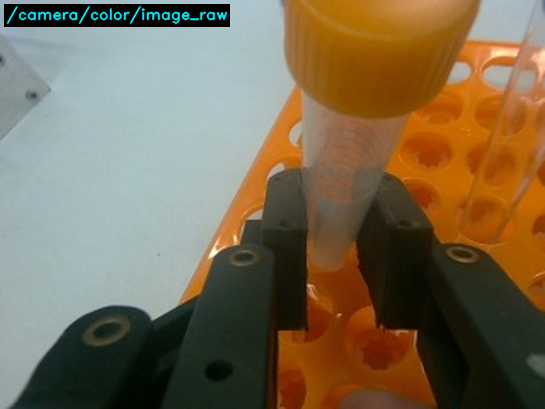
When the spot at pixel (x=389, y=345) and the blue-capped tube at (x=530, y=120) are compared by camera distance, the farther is the spot at pixel (x=389, y=345).
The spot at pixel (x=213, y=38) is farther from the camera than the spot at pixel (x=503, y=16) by 6.3 centimetres.
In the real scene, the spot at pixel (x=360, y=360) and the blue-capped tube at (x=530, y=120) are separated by 7.3 centimetres, point to point.
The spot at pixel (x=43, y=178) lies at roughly 24.5 centimetres from the camera.
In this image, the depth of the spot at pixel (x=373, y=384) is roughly 9.5 centimetres.
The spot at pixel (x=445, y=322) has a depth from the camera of 6.9 centimetres.
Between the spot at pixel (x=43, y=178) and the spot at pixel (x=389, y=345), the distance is 23.4 centimetres.
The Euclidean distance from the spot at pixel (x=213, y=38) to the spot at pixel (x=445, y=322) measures 27.5 centimetres.
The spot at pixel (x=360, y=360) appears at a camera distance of 9.9 centimetres.
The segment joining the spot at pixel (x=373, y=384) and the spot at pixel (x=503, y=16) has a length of 24.4 centimetres.
